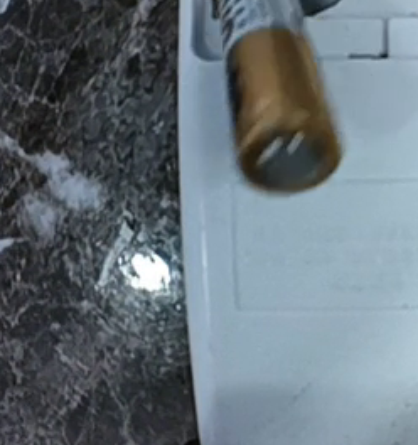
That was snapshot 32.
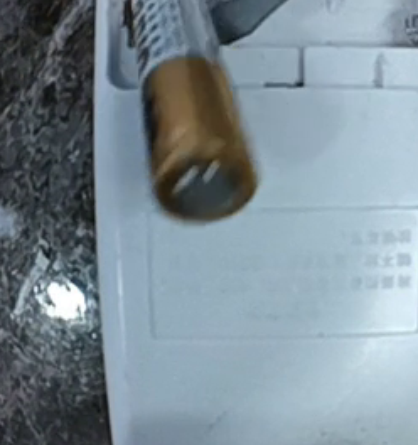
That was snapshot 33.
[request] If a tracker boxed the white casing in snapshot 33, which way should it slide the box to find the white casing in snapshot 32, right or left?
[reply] right
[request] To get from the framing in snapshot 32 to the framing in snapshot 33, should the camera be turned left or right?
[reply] right
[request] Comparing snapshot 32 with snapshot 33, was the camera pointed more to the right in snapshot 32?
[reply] no
